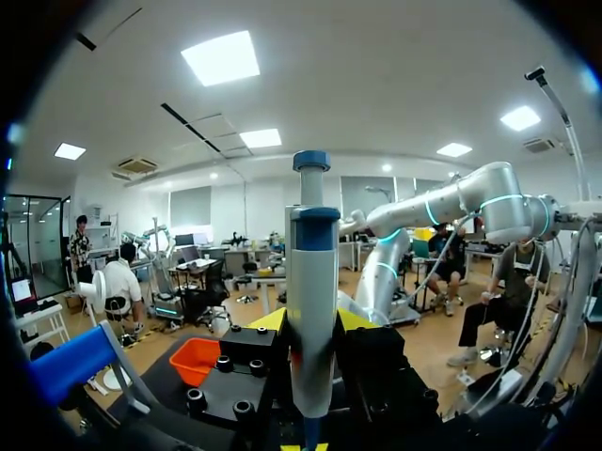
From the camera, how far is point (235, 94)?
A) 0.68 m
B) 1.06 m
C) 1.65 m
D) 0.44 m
C
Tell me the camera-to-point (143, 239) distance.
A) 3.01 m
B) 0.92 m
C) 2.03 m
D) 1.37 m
C
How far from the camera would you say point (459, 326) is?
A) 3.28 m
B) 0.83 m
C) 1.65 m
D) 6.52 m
C
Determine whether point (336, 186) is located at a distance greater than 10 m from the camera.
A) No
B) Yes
A
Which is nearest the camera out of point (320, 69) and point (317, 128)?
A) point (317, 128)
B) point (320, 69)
B
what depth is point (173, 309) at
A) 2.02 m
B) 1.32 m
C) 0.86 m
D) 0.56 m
A
